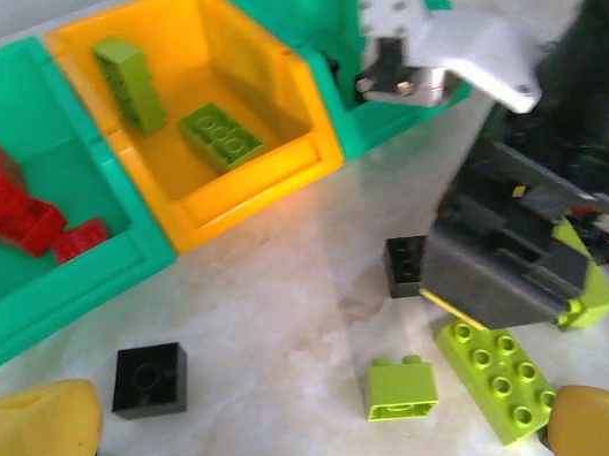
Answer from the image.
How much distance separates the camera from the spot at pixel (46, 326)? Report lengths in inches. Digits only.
9.3
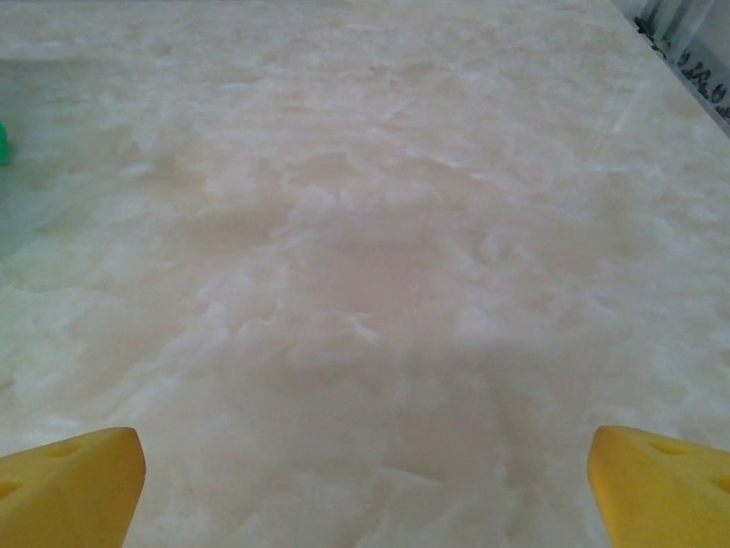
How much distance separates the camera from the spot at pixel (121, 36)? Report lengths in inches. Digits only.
13.5
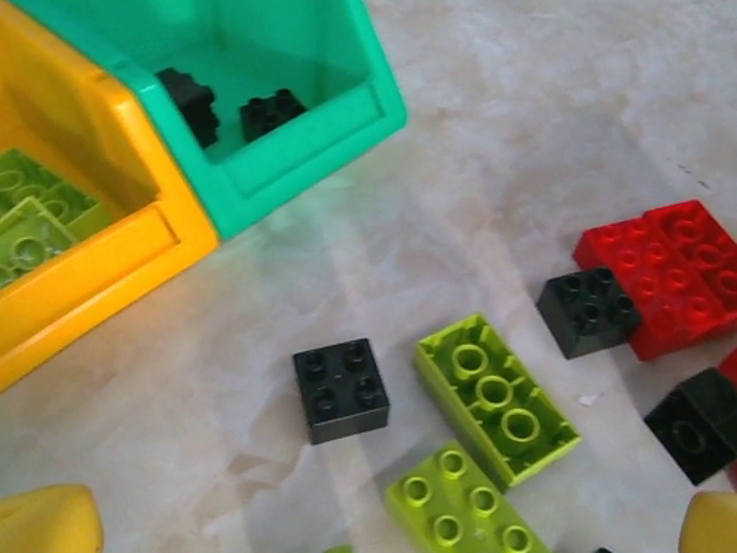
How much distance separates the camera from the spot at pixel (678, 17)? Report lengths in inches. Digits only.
17.2
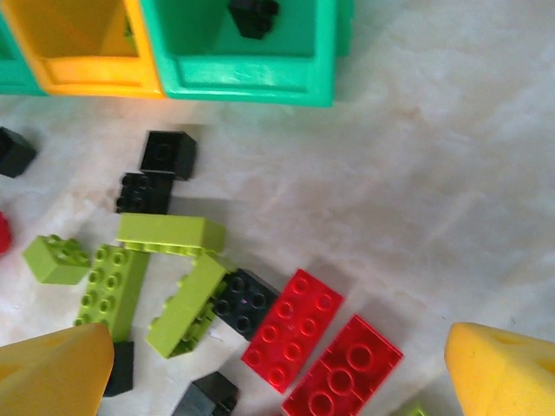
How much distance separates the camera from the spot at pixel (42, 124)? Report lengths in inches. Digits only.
12.6
